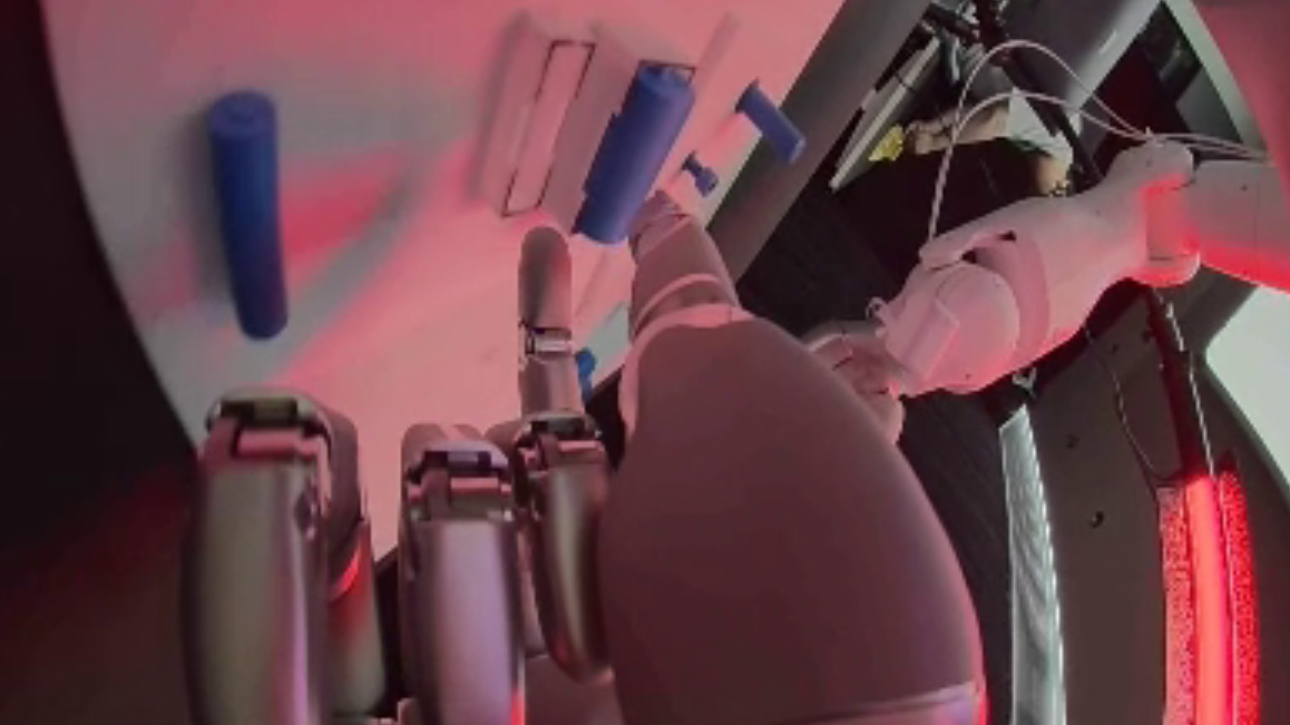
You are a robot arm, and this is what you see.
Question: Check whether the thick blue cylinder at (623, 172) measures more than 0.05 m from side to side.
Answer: no

